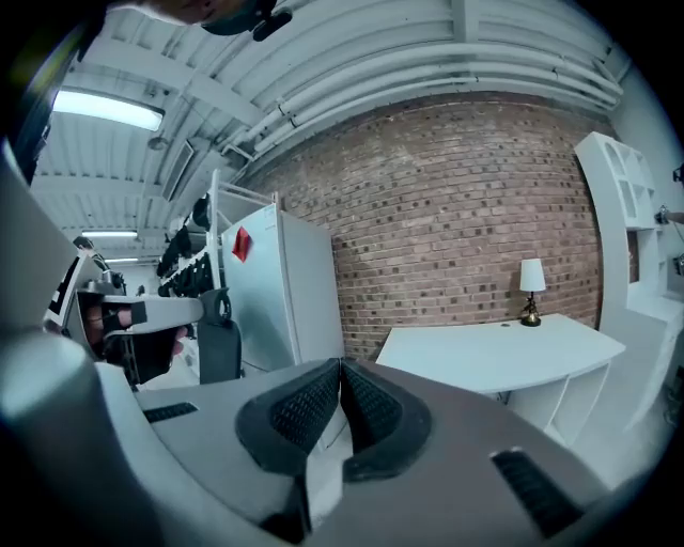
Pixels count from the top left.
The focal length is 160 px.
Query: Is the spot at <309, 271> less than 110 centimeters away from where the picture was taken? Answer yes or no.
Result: Yes.
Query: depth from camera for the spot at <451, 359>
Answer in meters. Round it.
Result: 0.58 meters.
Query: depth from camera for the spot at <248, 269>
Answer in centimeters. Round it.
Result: 75 centimeters.
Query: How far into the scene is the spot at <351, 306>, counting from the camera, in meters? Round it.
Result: 1.20 meters.
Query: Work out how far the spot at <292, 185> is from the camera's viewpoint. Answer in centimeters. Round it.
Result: 140 centimeters.
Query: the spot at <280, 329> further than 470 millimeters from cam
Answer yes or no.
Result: Yes.
